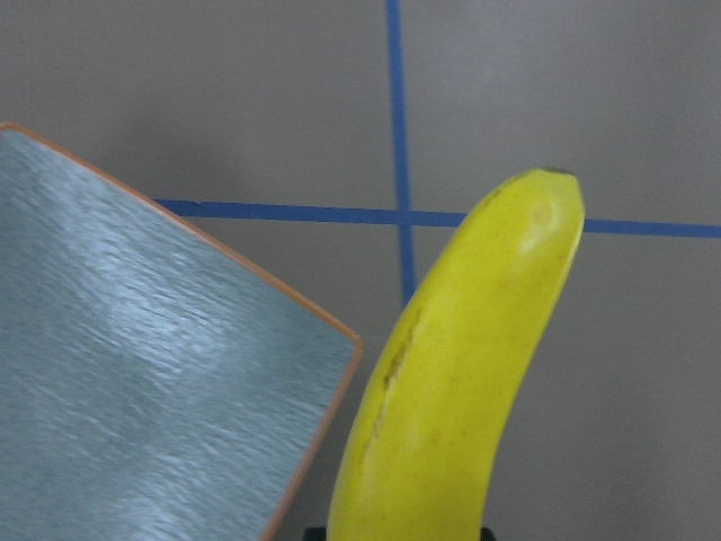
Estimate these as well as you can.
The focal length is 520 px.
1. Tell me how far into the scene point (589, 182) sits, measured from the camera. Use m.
0.389 meters
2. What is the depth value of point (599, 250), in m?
0.382 meters
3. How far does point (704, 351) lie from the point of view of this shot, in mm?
385 millimeters
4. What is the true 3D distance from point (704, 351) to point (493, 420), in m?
0.335 meters
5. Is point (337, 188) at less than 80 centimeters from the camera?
yes
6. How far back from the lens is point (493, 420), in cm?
13.2 centimeters
